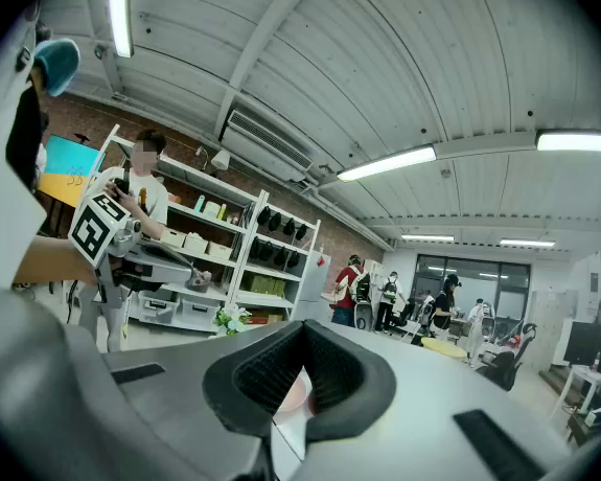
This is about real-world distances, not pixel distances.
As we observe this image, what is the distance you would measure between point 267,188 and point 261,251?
4.377 ft

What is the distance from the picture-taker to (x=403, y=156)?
4.383 ft

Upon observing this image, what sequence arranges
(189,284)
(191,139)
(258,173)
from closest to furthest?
(189,284)
(191,139)
(258,173)

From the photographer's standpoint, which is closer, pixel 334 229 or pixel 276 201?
pixel 276 201

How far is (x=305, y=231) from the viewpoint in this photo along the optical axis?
7.637ft

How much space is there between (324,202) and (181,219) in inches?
96.94

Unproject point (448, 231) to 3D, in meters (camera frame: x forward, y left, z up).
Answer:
(3.143, -3.753, 0.240)

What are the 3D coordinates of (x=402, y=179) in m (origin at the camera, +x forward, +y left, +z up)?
(2.200, -1.638, 0.988)

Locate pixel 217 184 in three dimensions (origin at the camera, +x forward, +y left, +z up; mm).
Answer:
(1690, 964, 655)

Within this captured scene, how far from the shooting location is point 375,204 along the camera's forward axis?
3317 mm

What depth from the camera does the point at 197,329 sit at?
1.517m

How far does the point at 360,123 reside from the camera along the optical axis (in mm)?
1548

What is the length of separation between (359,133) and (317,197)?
141.8cm

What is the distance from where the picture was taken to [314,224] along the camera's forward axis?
3.454 m

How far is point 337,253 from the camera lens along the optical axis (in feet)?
12.887

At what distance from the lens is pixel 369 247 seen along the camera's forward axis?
15.898 feet

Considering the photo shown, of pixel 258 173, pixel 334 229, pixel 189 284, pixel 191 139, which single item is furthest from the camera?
pixel 334 229

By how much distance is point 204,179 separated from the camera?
1631mm

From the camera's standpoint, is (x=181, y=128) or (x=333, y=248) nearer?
(x=181, y=128)

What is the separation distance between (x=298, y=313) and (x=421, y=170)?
2.910 m

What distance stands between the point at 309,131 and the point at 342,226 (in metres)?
2.549

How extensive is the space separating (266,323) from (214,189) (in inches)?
82.67

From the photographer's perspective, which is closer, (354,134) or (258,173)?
(354,134)
